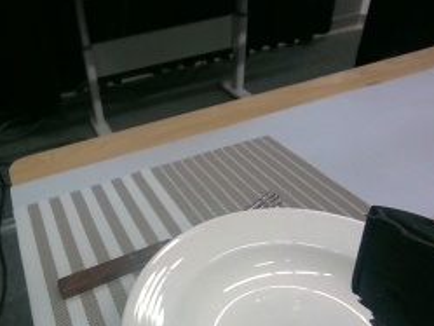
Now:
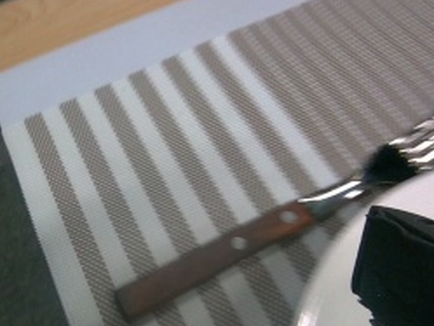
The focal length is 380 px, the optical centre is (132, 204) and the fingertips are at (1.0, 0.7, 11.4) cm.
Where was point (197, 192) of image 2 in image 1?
[117, 239]
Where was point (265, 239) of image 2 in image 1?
[147, 256]
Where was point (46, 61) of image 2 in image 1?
[46, 179]
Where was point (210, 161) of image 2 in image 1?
[128, 225]
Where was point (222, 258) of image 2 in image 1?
[123, 266]
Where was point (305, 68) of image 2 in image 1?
[189, 184]
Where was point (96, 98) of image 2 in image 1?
[70, 196]
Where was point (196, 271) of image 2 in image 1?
[105, 270]
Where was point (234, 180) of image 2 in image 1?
[139, 233]
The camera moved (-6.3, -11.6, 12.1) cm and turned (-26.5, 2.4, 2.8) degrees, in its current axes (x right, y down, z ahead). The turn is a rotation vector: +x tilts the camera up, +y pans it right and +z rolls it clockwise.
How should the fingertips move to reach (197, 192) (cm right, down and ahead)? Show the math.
In image 1: (117, 239)
Lens distortion: small
Corrected for the turn = (117, 239) rotated by (26.5, -2.4, -2.8) degrees = (96, 57)
Shift in y = 57 - 192 = -135 px
Pixels from centre = 57 - 204 = -147 px
Depth = (focal length · move down - pixels from centre · move ahead) / shift = (380 · (-11.6) - (-147) · 12.1) / (-135) = (-4408 - (-1778.7)) / (-135) = -2629.3 / (-135) = 19.5 cm
Right of the camera = (x - centre x) · depth / focal length = (197 - 132) · 19.5 / 380 = 3.3 cm
Down from the camera = (y - centre y) · depth / focal length = (192 - 204) · 19.5 / 380 = -0.6 cm
From the fingertips = (right, down, depth) - fingertips = (3.3, -0.6, 19.5) - (1.0, 0.7, 11.4) = (2.3, -1.3, 8.1) cm
Between the fingers? no
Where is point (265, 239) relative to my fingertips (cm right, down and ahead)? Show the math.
In image 1: (147, 256)
Lens distortion: small
Corrected for the turn = (147, 256) rotated by (26.5, -2.4, -2.8) degrees = (129, 75)
Shift in y = 75 - 239 = -164 px
Pixels from centre = 75 - 204 = -129 px
Depth = (focal length · move down - pixels from centre · move ahead) / shift = (380 · (-11.6) - (-129) · 12.1) / (-164) = (-4408 - (-1560.9)) / (-164) = -2847.1 / (-164) = 17.4 cm
Right of the camera = (x - centre x) · depth / focal length = (265 - 132) · 17.4 / 380 = 6.1 cm
Down from the camera = (y - centre y) · depth / focal length = (239 - 204) · 17.4 / 380 = 1.6 cm
From the fingertips = (right, down, depth) - fingertips = (6.1, 1.6, 17.4) - (1.0, 0.7, 11.4) = (5.1, 0.9, 6.0) cm
Between the fingers? no
